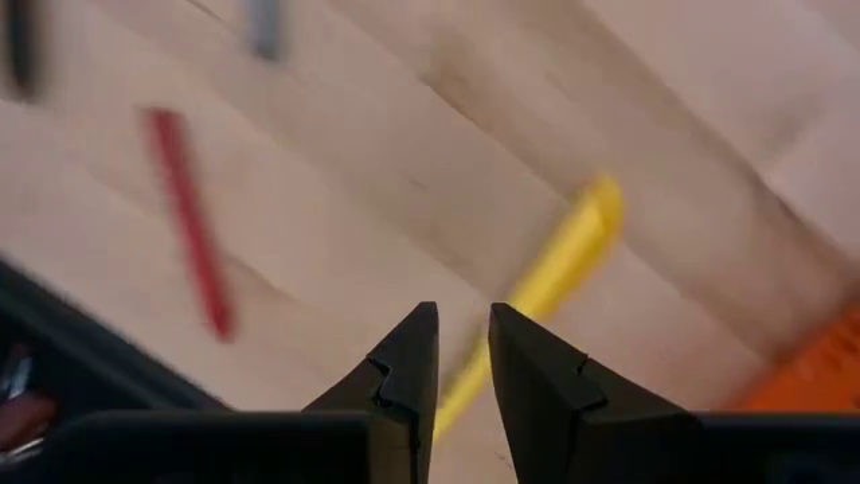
By my estimate, the orange bin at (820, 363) is 0.149m from the camera.
By my estimate, the red stick at (188, 221) is 0.158m from the camera.
By my estimate, the yellow stick at (565, 256) is 0.148m from the camera.
The orange bin lies to the gripper's right.
To point right at the orange bin, the image-frame shift for the gripper is down.
